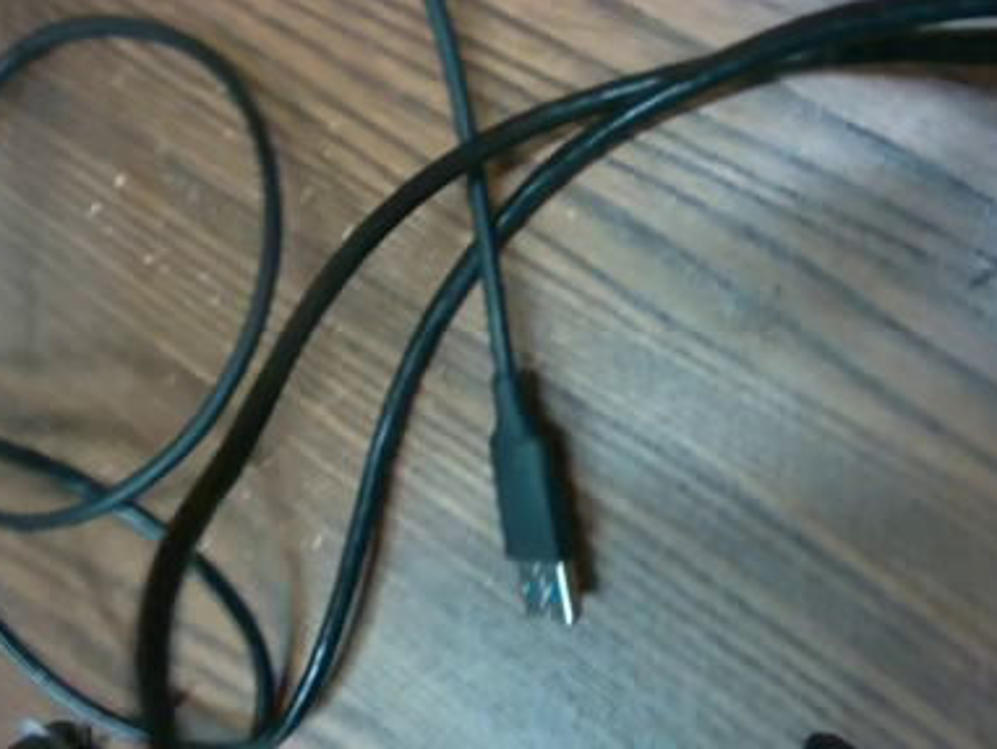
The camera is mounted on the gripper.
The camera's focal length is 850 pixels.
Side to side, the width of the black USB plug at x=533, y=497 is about 13 millimetres.
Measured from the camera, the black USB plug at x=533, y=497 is 162 millimetres away.
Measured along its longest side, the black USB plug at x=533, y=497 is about 48 millimetres.
